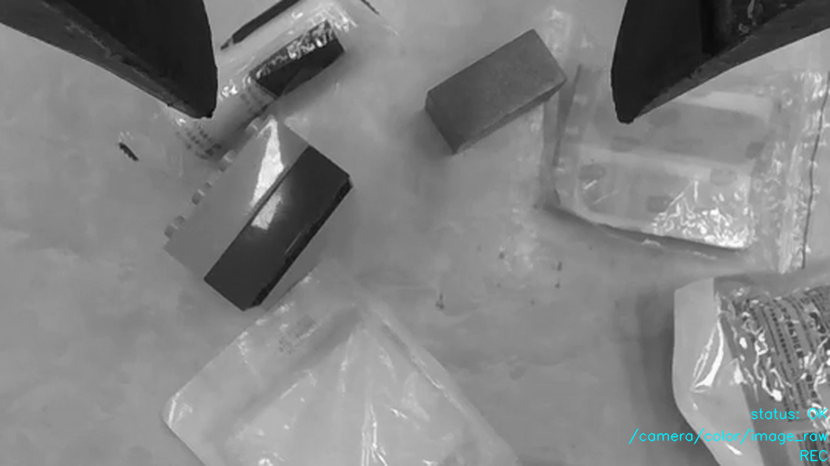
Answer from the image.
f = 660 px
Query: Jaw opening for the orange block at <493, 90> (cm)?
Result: 2.7 centimeters
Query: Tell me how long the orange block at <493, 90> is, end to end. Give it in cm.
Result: 5.5 centimeters
